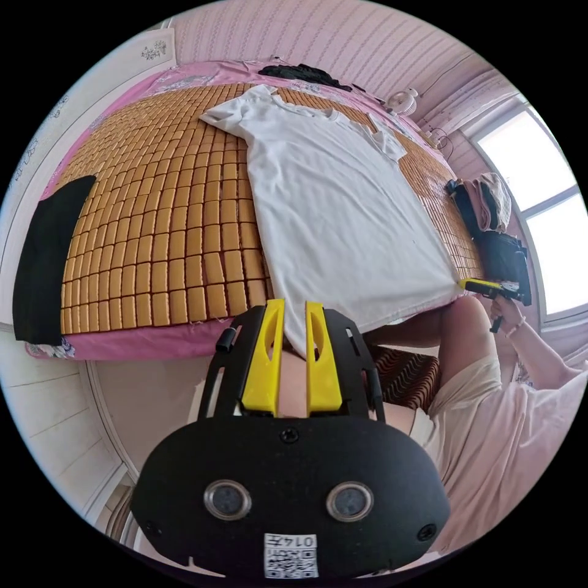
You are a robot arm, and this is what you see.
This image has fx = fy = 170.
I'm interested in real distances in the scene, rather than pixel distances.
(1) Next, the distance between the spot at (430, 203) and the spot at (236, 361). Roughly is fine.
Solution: My estimate is 0.85 metres.
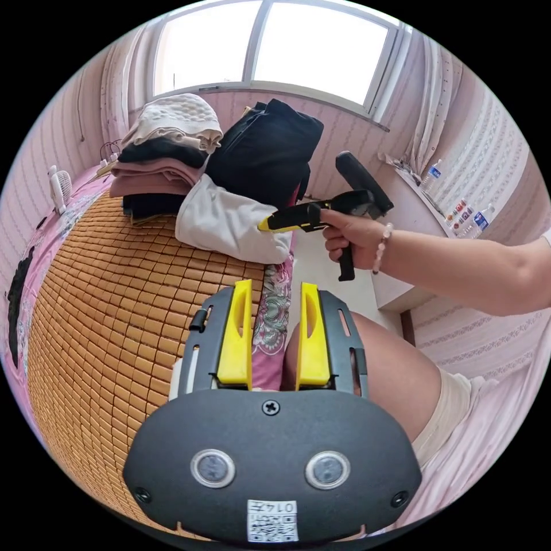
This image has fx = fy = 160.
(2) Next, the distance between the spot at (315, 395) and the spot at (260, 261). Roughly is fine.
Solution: My estimate is 0.43 metres.
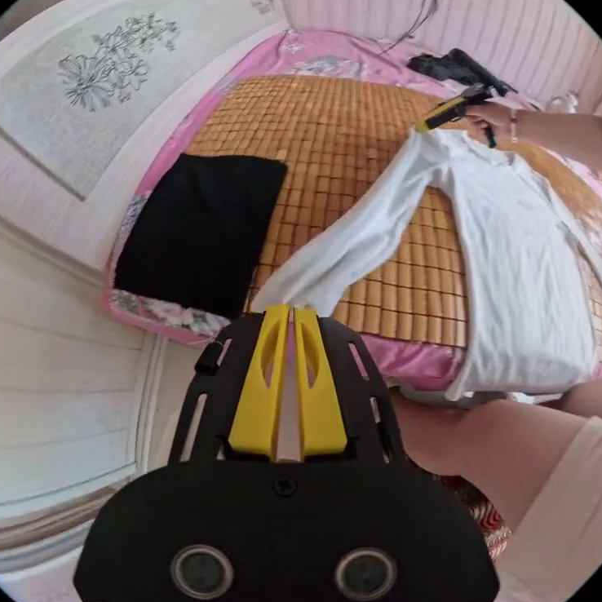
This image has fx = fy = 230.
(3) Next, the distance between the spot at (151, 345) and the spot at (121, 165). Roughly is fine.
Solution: My estimate is 0.86 metres.
